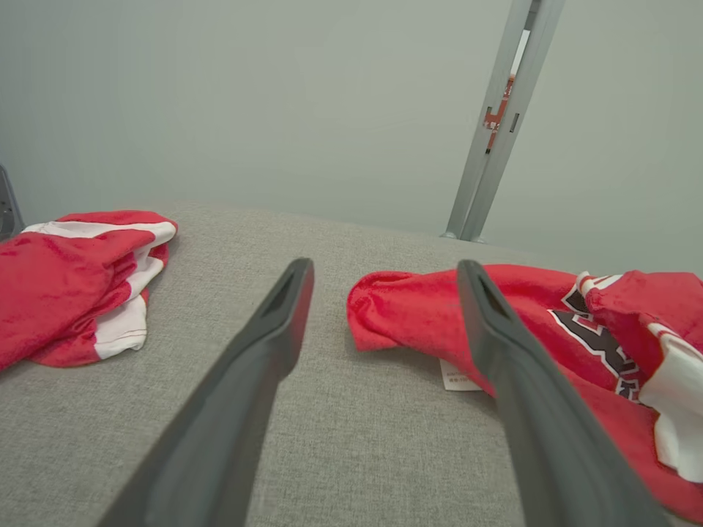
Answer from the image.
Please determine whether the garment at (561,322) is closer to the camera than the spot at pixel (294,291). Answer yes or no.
No.
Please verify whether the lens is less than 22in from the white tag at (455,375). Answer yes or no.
Yes.
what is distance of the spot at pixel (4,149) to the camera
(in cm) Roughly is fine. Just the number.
73
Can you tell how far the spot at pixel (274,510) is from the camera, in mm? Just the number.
174
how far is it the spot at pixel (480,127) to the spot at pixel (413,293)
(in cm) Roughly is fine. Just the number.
50
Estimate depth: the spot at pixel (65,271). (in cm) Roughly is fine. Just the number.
25
